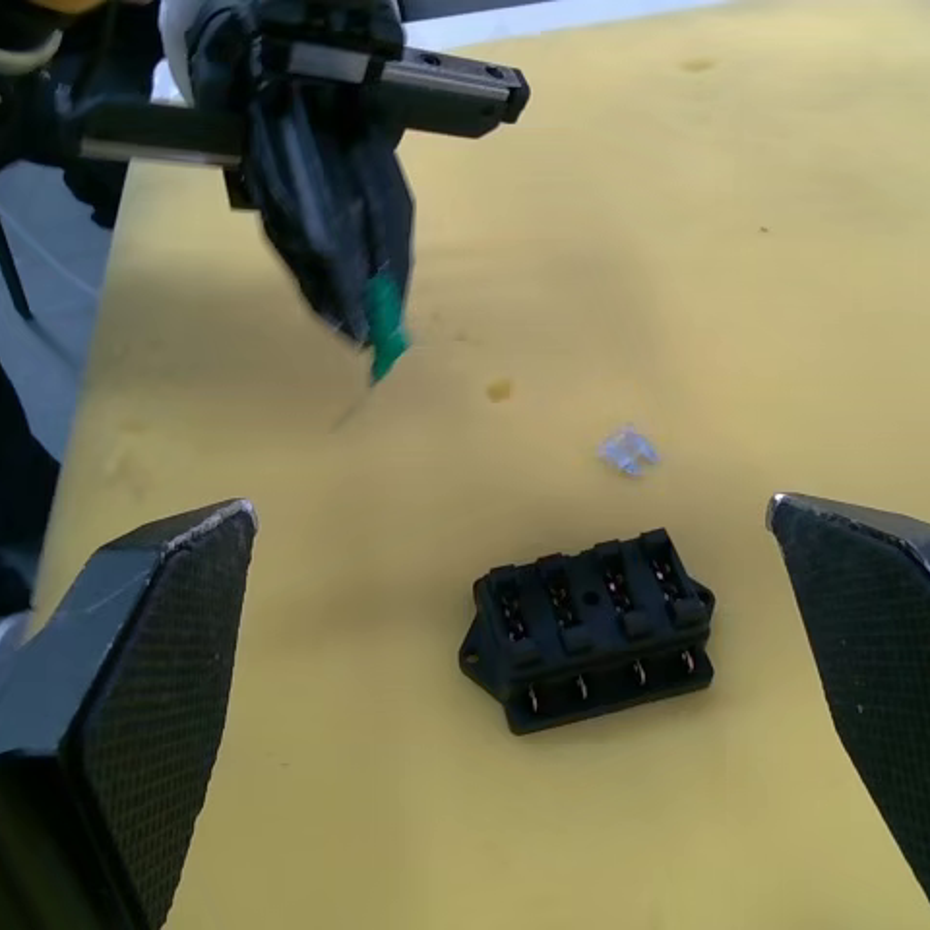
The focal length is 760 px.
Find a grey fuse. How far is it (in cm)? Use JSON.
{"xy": [628, 450], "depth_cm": 29.3}
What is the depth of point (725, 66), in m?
0.475
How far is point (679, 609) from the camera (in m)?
0.221
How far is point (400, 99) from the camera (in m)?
0.214
